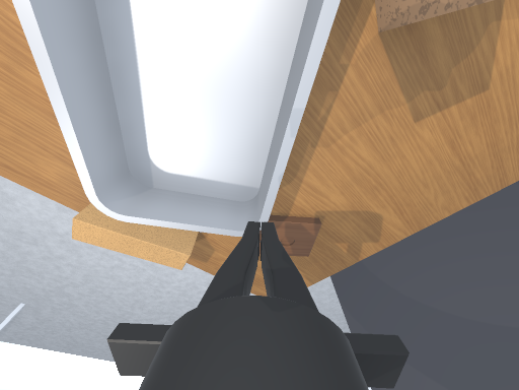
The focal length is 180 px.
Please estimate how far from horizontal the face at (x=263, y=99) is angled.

0 degrees

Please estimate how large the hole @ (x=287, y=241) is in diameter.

2.1 cm

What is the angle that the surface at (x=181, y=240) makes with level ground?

90 degrees

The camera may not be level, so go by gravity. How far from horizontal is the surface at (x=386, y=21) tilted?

90 degrees

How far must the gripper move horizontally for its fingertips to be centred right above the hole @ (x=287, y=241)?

11.4 cm

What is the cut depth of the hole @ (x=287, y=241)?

0.3 cm

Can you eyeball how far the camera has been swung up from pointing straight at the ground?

35 degrees

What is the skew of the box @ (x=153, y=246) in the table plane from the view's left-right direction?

31 degrees

